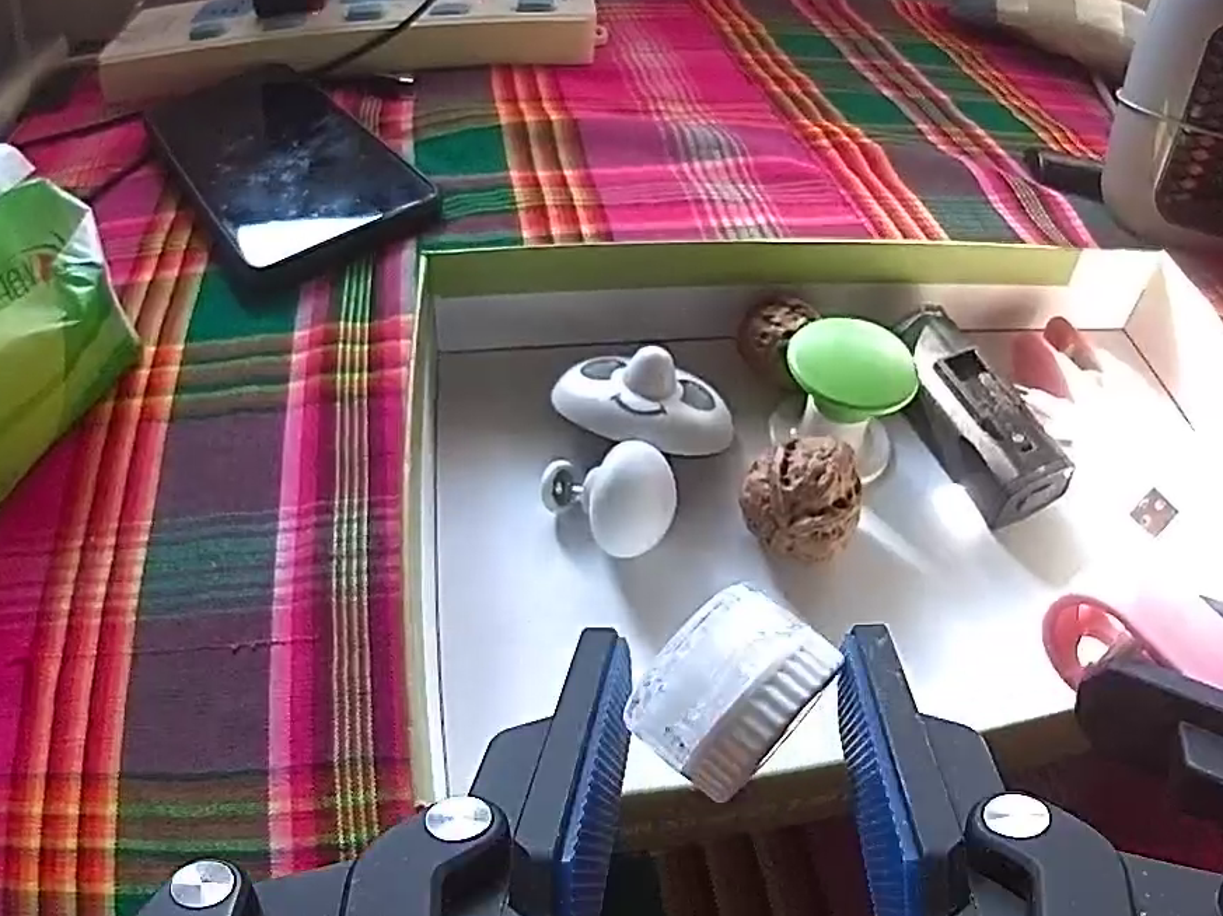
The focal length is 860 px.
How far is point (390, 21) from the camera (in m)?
0.347
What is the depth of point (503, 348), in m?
0.240
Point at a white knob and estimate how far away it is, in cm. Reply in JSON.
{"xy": [629, 497], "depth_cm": 18.6}
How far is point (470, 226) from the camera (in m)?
0.280
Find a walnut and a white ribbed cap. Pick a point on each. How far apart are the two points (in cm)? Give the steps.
Walnut: pixel (800, 502), depth ≈ 18.9 cm
White ribbed cap: pixel (727, 701), depth ≈ 10.3 cm
Gap across the image ≈ 2.4 cm
Depth gap = 18.9 - 10.3 = 8.6 cm
Straight-line distance = √(gap across the image² + depth gap²) = √(2.4² + 8.6²) = 8.9 cm
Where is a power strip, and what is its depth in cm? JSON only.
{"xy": [356, 28], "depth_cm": 34.2}
